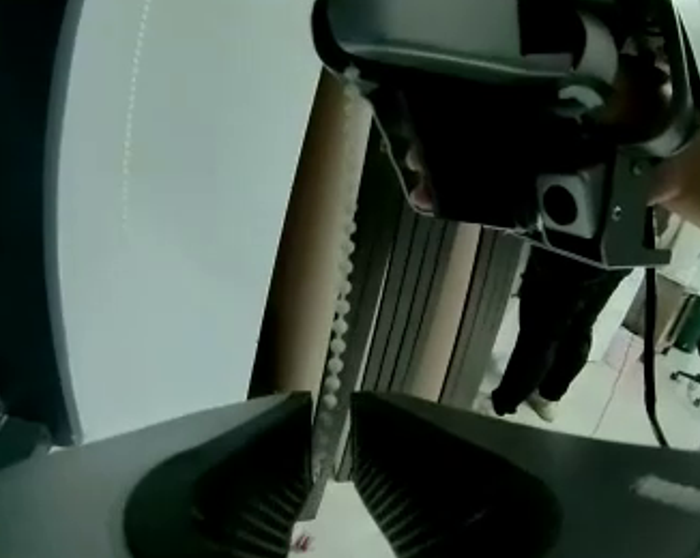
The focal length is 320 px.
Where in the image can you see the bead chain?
(348,147)

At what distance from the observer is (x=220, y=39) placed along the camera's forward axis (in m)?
0.238

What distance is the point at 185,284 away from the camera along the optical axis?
343 mm

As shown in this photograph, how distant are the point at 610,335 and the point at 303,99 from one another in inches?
103.71

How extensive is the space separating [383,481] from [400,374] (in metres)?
0.690

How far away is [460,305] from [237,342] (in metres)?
0.492

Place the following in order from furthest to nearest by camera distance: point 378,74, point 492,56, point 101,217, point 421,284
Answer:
1. point 421,284
2. point 101,217
3. point 378,74
4. point 492,56

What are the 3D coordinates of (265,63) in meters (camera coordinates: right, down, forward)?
(-0.080, -0.208, 0.264)

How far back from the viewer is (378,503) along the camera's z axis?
94 millimetres

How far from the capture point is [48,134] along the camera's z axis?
206mm

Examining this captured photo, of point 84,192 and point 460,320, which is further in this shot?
point 460,320

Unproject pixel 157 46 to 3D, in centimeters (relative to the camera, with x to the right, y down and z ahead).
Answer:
(-17.5, -21.2, 22.1)

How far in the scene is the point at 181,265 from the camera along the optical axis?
1.084ft

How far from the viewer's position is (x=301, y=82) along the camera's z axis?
285 mm

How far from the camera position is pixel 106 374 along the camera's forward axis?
0.358 m

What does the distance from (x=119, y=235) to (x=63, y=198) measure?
0.230 feet

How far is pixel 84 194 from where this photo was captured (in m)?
0.257

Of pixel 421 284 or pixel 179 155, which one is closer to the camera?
pixel 179 155
